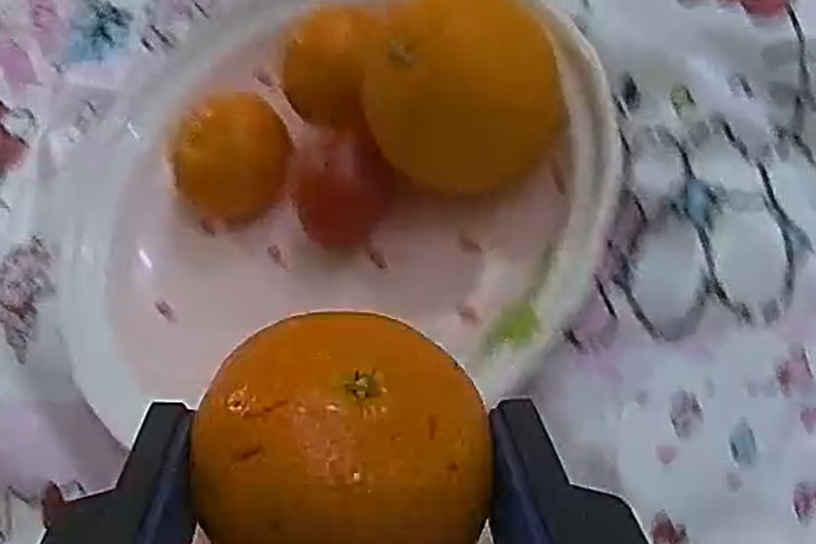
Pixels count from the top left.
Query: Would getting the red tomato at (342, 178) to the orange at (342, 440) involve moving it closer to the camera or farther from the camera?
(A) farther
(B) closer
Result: B
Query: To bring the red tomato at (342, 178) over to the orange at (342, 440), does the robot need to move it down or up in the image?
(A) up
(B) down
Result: B
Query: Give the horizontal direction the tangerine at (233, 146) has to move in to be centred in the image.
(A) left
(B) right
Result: B
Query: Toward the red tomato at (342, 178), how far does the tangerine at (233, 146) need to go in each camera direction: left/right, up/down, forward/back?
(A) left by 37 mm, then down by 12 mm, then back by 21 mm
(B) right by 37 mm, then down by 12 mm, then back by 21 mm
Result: B
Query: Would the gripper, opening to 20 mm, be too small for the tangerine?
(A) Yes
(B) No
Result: A
